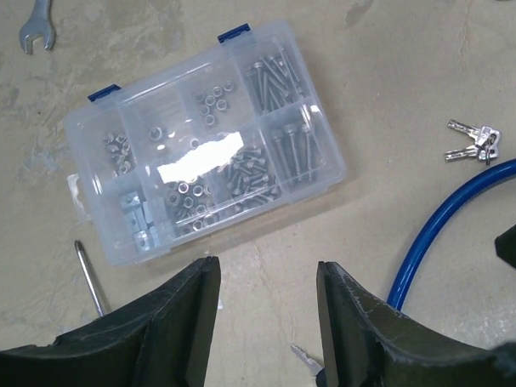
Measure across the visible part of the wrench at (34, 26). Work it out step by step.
Actual span ≈ 3.1 cm
Edges: (20, 28), (51, 24)
Apparent span = √((51 − 20)² + (28 − 24)²) = 31 px
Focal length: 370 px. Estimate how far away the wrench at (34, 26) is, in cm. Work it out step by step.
Depth = focal length × actual span ÷ apparent span = 370 × 3.1 ÷ 31 = 37.0 cm
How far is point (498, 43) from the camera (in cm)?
29.7
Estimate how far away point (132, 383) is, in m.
0.063
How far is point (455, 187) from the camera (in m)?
0.295
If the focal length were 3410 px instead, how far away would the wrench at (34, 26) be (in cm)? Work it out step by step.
Depth = focal length × actual span ÷ apparent span = 3410 × 3.1 ÷ 31 = 341.0 cm
